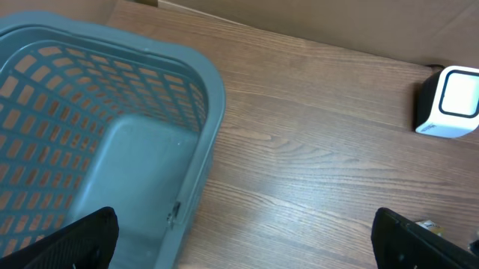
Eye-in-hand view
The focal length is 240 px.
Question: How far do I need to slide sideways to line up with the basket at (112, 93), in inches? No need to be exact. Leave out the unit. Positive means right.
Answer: -9

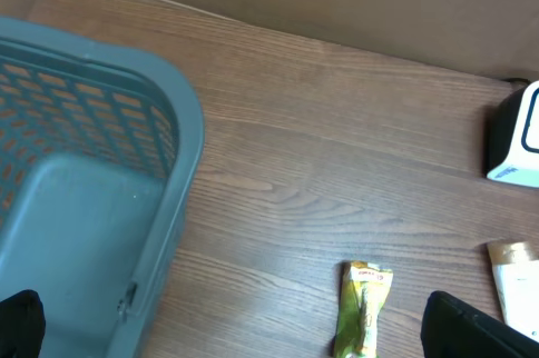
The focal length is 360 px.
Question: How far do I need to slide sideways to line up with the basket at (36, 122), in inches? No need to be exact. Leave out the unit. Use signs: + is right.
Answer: -9

